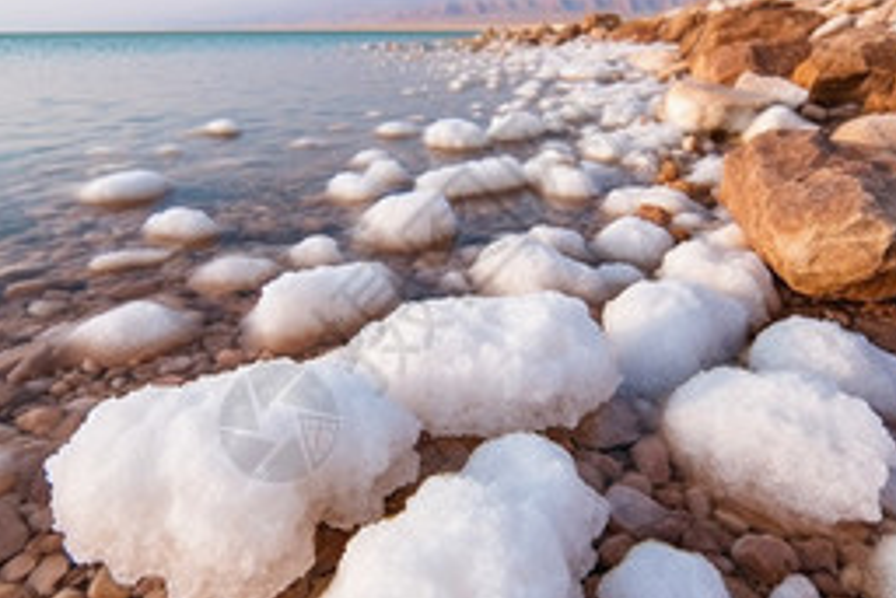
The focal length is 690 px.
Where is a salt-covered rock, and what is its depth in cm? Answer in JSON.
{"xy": [229, 477], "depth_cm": 57.0}
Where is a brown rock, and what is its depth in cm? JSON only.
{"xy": [841, 218], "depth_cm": 94.7}
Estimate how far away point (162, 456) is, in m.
0.585
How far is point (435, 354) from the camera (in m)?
0.735
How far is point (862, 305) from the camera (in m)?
0.993
